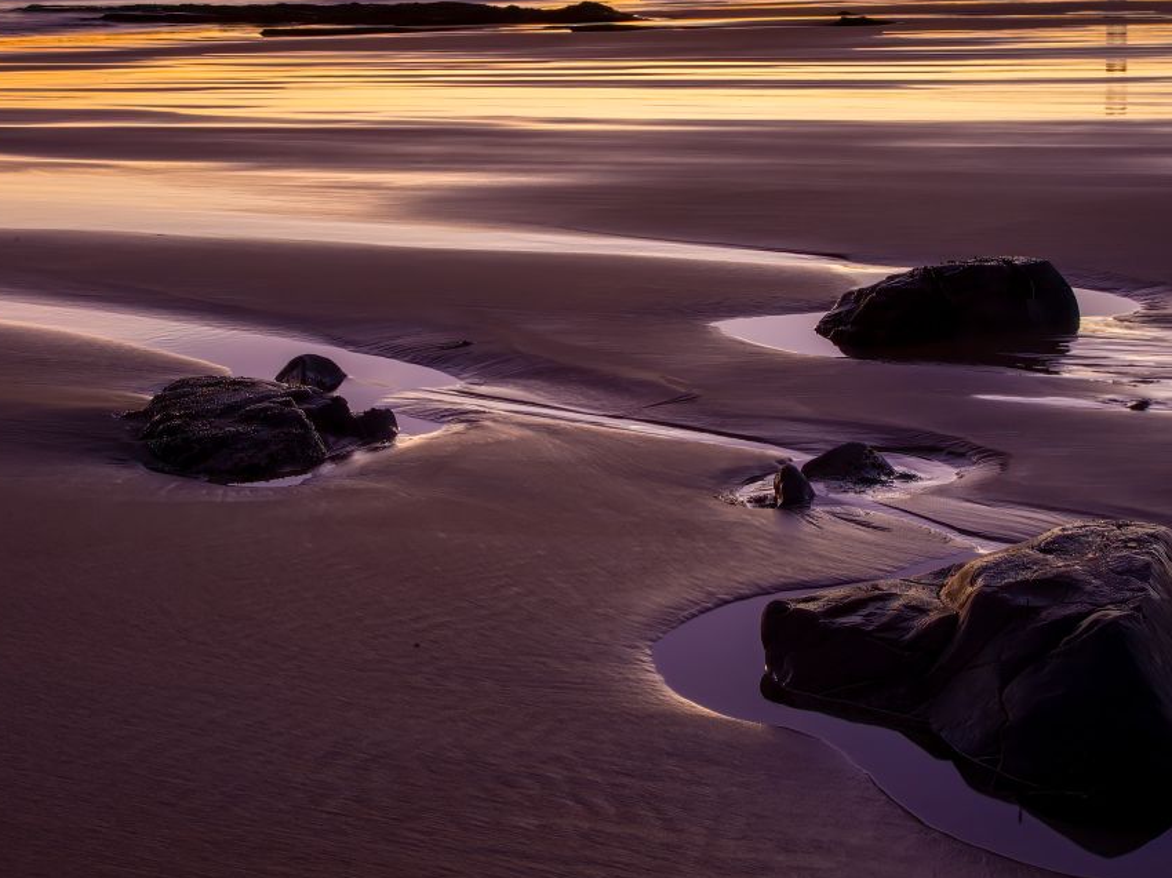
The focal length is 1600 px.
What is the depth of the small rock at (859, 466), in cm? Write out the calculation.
Endpoints: (803, 465), (906, 475)
Actual size: about 32.7 cm
Apparent size = sqrt((906 - 803)^2 + (475 - 465)^2) = 103 px
Distance from the camera = focal length * actual size / apparent size = 1600 * 32.7 / 103 = 508.0 cm
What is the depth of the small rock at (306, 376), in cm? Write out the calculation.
Endpoints: (283, 366), (346, 378)
Actual size: about 24.1 cm
Apparent size = sqrt((346 - 283)^2 + (378 - 366)^2) = 64 px
Distance from the camera = focal length * actual size / apparent size = 1600 * 24.1 / 64 = 602.5 cm
